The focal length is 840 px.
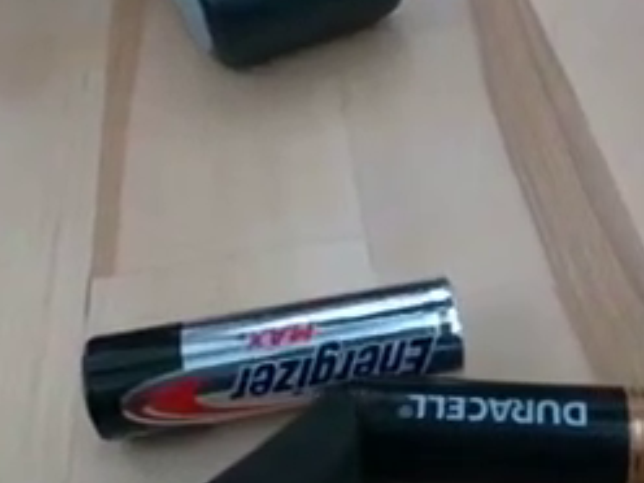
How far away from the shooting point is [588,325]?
12.2cm

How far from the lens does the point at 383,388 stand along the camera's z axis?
105 millimetres

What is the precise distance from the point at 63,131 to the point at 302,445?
0.10 metres

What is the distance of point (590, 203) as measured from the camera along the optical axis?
0.14 metres

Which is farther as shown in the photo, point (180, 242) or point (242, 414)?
point (180, 242)

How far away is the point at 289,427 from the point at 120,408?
0.03m

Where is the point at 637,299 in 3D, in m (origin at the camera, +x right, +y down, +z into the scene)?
(0.049, 0.009, 0.124)

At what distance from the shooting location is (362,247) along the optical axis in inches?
5.45

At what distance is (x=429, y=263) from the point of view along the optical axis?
13.4 cm

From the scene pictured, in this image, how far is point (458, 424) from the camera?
100mm

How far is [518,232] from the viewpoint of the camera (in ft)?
0.45

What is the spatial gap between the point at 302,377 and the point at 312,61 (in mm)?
81

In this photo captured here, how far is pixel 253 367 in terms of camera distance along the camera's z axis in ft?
0.37

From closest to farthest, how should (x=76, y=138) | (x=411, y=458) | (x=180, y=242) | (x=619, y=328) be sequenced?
(x=411, y=458) < (x=619, y=328) < (x=180, y=242) < (x=76, y=138)

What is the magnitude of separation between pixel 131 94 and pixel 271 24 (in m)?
0.03

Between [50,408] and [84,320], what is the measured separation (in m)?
0.02

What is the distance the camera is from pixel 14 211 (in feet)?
0.51

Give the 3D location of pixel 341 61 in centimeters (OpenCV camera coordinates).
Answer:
(0.5, -3.6, 17.2)

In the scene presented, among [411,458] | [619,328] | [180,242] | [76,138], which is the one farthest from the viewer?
[76,138]

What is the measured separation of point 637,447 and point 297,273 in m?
0.06

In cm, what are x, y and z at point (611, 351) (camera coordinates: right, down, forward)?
(4.2, 1.6, 11.8)

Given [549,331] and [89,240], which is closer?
[549,331]
